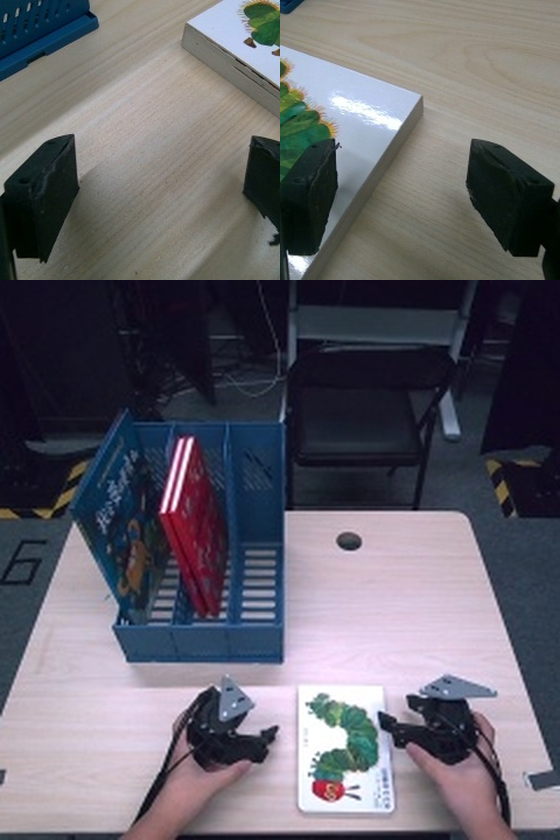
**Between the spot at pixel (313, 241) and the spot at pixel (522, 116), which is further from where the shot was taken? Return JSON.**
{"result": "spot at pixel (522, 116)"}

**Between the spot at pixel (335, 84) and the spot at pixel (522, 116), how far is it in m? A rough figure will do. Return JSON.**
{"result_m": 0.10}

**How far back from the lens is the spot at pixel (335, 84) in m? A rough figure will do. Return JSON.**
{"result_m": 0.14}

